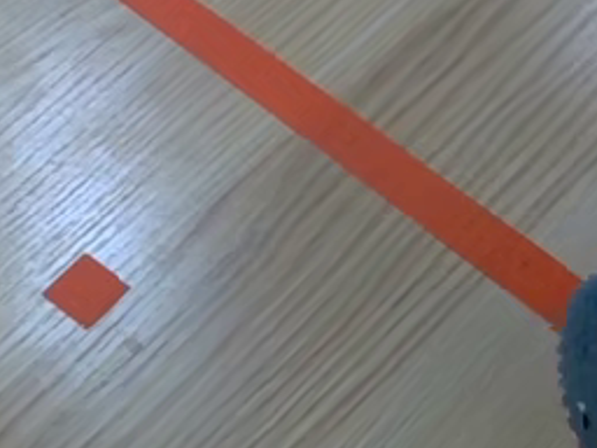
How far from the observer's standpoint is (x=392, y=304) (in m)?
0.289

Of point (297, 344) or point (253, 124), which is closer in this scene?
point (297, 344)

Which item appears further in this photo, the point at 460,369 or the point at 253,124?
the point at 253,124

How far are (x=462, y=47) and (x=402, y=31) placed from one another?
0.022 m

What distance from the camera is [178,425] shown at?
0.862ft

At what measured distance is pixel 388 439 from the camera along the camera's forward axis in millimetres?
268

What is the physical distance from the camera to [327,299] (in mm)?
288

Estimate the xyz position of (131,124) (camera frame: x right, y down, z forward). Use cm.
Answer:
(-5.7, -3.4, 31.3)

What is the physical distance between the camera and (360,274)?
0.293m

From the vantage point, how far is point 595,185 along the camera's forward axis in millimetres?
319

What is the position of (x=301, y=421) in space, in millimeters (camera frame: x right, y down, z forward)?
(1, 57, 267)

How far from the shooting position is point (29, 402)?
261mm

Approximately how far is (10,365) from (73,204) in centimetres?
5.9

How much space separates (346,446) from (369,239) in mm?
69

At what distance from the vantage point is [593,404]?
10.9cm

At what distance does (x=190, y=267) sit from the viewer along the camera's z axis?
0.288 m

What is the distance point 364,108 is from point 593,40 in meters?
0.088

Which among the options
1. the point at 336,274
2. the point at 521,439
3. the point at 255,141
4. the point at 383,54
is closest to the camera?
the point at 521,439

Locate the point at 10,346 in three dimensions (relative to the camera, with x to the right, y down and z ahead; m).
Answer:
(-0.087, 0.037, 0.269)

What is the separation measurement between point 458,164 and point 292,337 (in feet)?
0.277

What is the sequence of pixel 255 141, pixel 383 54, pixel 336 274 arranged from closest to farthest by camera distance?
pixel 336 274
pixel 255 141
pixel 383 54

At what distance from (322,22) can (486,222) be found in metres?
0.096

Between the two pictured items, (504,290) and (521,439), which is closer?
(521,439)
